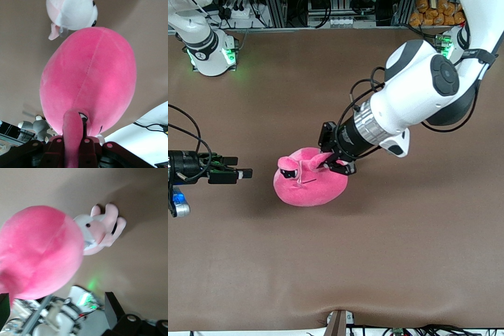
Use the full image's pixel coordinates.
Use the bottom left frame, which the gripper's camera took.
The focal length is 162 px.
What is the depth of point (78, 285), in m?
1.074
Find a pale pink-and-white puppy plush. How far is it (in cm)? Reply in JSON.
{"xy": [100, 229], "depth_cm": 41.6}
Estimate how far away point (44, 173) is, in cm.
54.7
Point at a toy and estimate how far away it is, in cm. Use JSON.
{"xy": [37, 256], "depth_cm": 29.0}
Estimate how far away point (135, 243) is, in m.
0.541
